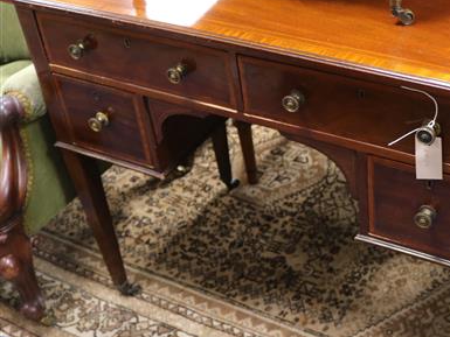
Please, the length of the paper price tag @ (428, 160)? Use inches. about 2.6 inches
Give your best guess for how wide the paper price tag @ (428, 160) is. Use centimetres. about 4.1 centimetres
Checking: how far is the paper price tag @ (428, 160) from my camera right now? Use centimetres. about 176.1 centimetres
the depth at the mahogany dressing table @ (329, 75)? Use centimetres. about 177.6 centimetres
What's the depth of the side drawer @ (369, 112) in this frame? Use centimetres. about 178.8 centimetres
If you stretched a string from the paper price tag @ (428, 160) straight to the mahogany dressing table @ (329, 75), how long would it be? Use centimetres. about 21.2 centimetres
